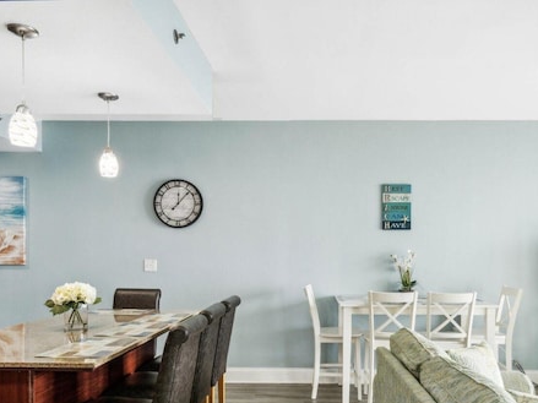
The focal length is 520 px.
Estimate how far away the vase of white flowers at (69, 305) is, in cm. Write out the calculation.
Opposite edges: (96, 288), (65, 327)
True size ≈ 26.2 cm
Apparent size = √((96 − 65)² + (327 − 288)²) = 50 px
Distance from the camera = focal length × true size / apparent size = 520 × 26.2 / 50 = 272.5 cm
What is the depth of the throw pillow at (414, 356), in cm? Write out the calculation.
Opposite edges: (392, 334), (425, 361)
True size ≈ 18.9 cm
Apparent size = √((425 − 392)² + (361 − 334)²) = 43 px
Distance from the camera = focal length × true size / apparent size = 520 × 18.9 / 43 = 228.6 cm
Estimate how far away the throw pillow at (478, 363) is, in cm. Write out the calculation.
Opposite edges: (446, 350), (503, 383)
True size ≈ 29.8 cm
Apparent size = √((503 − 446)² + (383 − 350)²) = 66 px
Distance from the camera = focal length × true size / apparent size = 520 × 29.8 / 66 = 234.8 cm
